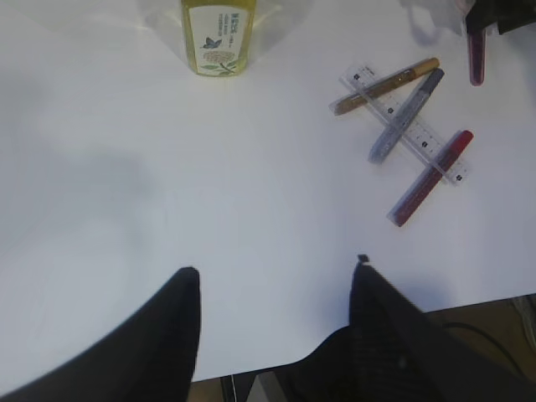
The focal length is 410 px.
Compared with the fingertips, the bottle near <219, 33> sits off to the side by forty-four millimetres left.
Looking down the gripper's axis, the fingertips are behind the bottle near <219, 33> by two hundred fifty-nine millimetres.
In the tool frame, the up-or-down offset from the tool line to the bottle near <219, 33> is sixty-nine millimetres up.
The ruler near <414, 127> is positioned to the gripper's right.
